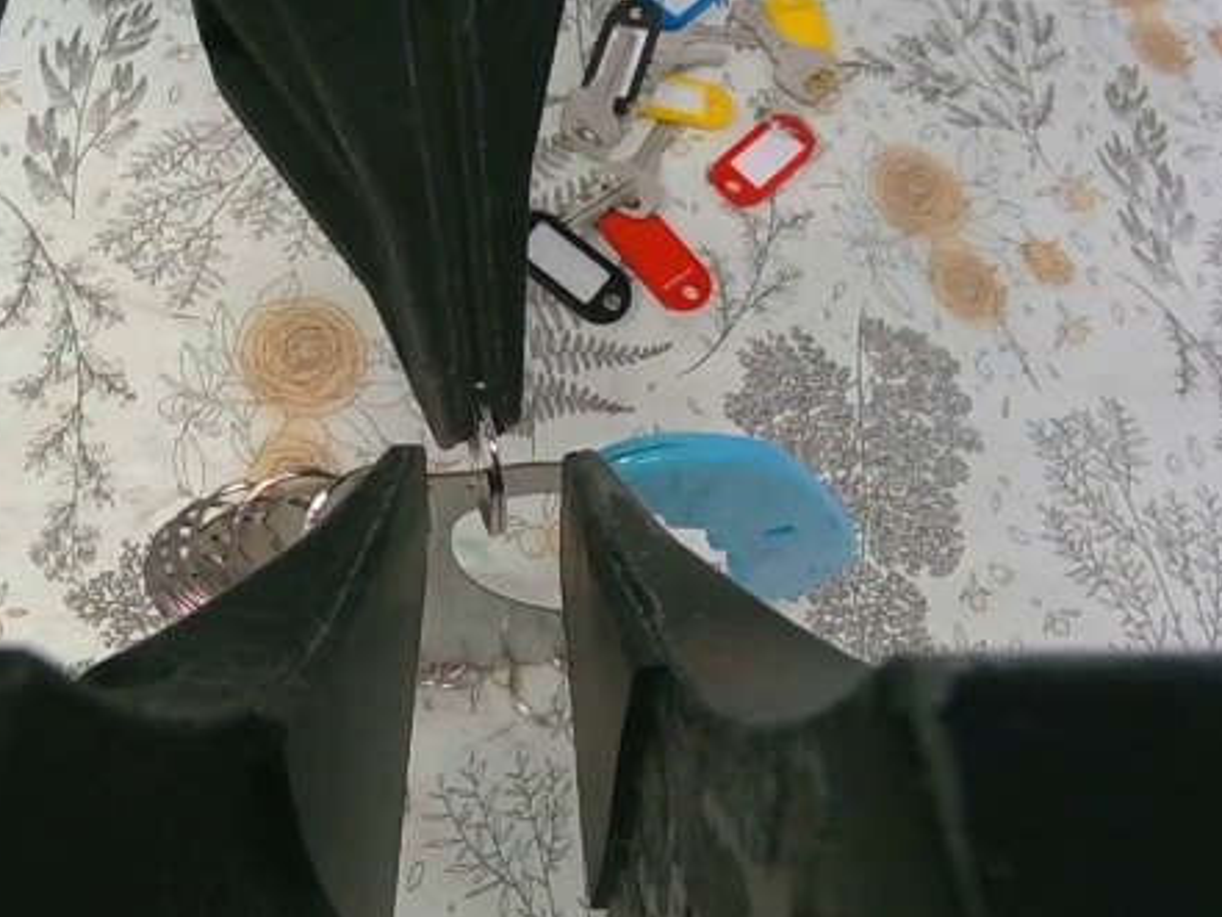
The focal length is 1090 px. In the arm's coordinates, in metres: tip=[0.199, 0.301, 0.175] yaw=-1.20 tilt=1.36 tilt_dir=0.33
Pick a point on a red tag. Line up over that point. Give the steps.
Red tag: at (774, 150)
Spot straight below the gripper: (391, 689)
Offset right in the picture ≈ 0.131 m
Offset up in the picture ≈ 0.194 m
Picture right, in the arm's axes = (cos(yaw), sin(yaw)) = (cos(-1.20), sin(-1.20)) = (0.362, -0.932)
Picture up, in the arm's axes = (-sin(yaw), cos(yaw)) = (0.932, 0.362)
Move = offset right · picture right + offset up · picture up = 0.131 · (0.362, -0.932) + 0.194 · (0.932, 0.362) = (0.228, -0.052) m
Target = tip + move = (0.199, 0.301) + (0.228, -0.052) = (0.427, 0.249) m
Distance to move = √(0.228² + (-0.052)²) = 0.234 m
Lined up before the move (within 0.02 m)? 0.234 ≥ 0.02, so no
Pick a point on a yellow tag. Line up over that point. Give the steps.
Yellow tag: at (688, 101)
Spot straight below the gripper: (391, 689)
Offset right in the picture ≈ 0.099 m
Offset up in the picture ≈ 0.213 m
Picture right, in the arm's axes = (cos(yaw), sin(yaw)) = (cos(-1.20), sin(-1.20)) = (0.362, -0.932)
Picture up, in the arm's axes = (-sin(yaw), cos(yaw)) = (0.932, 0.362)
Move = offset right · picture right + offset up · picture up = 0.099 · (0.362, -0.932) + 0.213 · (0.932, 0.362) = (0.234, -0.015) m
Target = tip + move = (0.199, 0.301) + (0.234, -0.015) = (0.433, 0.286) m
Distance to move = √(0.234² + (-0.015)²) = 0.234 m
Lined up before the move (within 0.02 m)? 0.234 ≥ 0.02, so no
